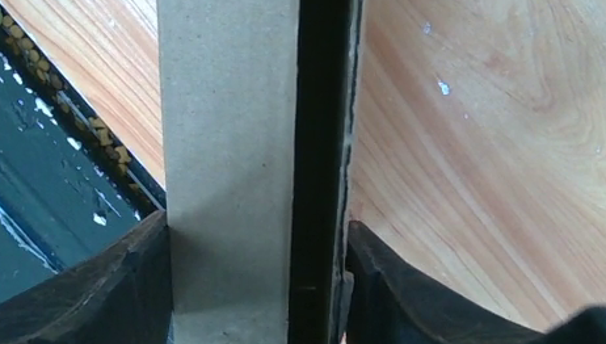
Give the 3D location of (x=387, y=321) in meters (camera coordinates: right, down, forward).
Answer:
(0.012, 0.021, 0.081)

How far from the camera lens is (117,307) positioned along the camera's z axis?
0.304 feet

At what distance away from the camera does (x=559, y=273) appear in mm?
266

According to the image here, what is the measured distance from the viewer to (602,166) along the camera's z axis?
9.62 inches

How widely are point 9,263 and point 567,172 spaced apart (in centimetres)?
29.0

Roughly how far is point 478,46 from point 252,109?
0.485 feet

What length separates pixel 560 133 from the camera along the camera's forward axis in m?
0.241

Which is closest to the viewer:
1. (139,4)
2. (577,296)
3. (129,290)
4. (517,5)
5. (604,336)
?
(604,336)

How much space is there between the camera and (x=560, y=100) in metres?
0.236

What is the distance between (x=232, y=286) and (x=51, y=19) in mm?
187

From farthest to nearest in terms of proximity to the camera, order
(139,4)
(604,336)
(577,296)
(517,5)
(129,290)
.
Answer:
1. (577,296)
2. (139,4)
3. (517,5)
4. (129,290)
5. (604,336)

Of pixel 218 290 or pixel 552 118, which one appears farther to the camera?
pixel 552 118

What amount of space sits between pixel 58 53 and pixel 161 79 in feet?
0.573

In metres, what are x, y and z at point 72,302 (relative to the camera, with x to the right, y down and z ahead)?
(-0.036, 0.020, 0.086)

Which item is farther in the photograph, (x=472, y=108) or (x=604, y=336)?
(x=472, y=108)

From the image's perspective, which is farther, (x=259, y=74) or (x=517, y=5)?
(x=517, y=5)

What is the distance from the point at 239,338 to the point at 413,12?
154mm

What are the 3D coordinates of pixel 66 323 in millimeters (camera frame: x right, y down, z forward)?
(-33, 21, 77)

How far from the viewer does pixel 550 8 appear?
0.224 metres

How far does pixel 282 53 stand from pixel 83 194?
0.213m

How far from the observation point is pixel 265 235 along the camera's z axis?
0.126 m

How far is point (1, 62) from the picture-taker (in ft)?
0.880

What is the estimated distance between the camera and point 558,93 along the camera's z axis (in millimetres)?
236
